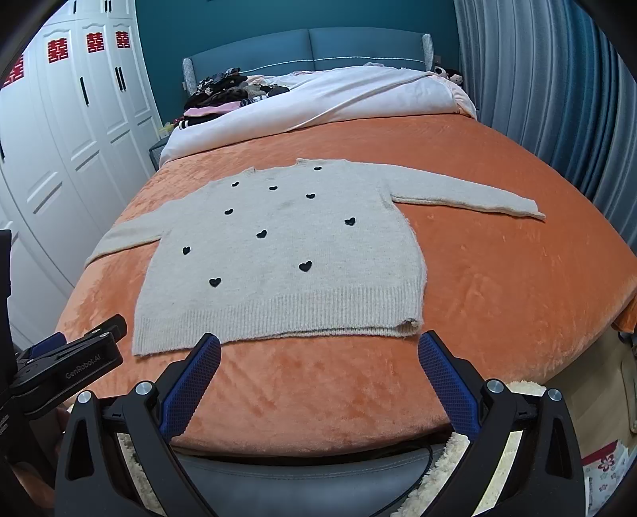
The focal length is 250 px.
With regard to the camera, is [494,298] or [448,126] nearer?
[494,298]

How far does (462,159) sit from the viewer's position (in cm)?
64.2

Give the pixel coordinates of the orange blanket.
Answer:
(497, 278)

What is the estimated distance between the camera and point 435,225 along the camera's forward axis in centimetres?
41.6

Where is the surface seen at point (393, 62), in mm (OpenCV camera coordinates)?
(569, -1561, 1327)

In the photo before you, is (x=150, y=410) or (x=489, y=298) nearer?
(x=150, y=410)

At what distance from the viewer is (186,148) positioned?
0.896 m

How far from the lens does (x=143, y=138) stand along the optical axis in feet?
4.495

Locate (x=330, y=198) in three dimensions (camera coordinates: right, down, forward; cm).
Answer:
(2.3, -14.2, 49.2)

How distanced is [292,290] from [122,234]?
0.549 meters

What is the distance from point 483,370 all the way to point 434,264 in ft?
0.589

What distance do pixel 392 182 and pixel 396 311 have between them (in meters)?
0.339

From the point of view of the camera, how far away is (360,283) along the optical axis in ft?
1.089

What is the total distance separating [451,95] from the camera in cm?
103.0

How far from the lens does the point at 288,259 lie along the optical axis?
1.257ft

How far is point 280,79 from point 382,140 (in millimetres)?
1029

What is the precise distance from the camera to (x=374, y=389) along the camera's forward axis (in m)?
0.242

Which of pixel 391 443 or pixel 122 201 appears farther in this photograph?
pixel 122 201
